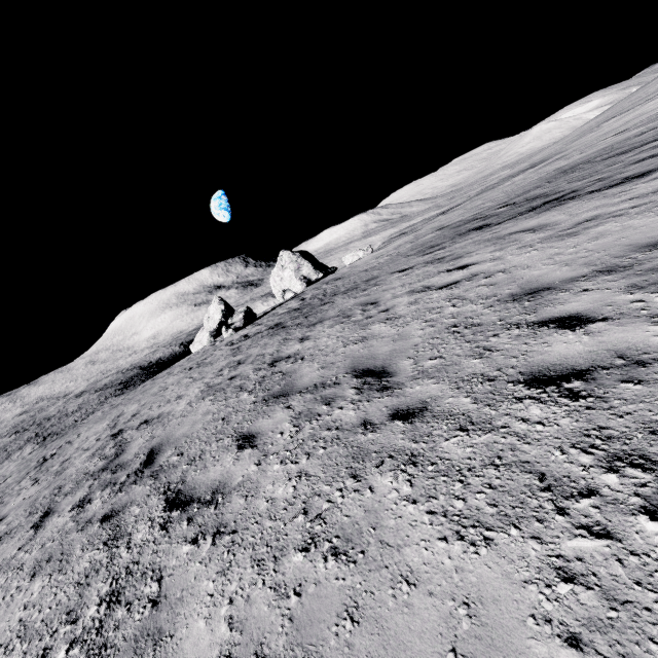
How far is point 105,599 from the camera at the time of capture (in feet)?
9.55

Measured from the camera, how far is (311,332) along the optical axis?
870 cm

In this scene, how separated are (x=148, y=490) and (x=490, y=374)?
458 centimetres

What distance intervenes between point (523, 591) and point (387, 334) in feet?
14.3

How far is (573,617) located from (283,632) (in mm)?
1539

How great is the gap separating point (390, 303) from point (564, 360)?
15.4 ft

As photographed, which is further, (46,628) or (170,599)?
(46,628)

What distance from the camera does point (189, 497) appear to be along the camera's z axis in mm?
3811

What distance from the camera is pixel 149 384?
59.6 ft

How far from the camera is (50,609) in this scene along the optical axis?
3135 millimetres

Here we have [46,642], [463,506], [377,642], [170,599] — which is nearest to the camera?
[377,642]

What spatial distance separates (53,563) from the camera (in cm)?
386

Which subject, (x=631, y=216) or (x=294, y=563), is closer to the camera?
(x=294, y=563)

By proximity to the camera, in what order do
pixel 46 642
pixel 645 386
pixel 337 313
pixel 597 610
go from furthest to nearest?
pixel 337 313 > pixel 46 642 > pixel 645 386 > pixel 597 610

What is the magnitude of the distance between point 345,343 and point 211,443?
2946 mm

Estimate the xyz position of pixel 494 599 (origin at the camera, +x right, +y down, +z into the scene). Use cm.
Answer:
(82, 135, 164)

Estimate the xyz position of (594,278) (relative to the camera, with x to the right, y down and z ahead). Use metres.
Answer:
(3.30, -0.63, 4.09)

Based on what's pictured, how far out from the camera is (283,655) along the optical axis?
1850mm

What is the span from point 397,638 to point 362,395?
2598 millimetres

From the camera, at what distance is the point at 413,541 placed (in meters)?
2.10

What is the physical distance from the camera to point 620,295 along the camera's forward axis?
3490mm

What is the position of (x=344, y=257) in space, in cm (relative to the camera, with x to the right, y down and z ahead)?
(163, -730, 3359)

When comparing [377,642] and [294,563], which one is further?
[294,563]
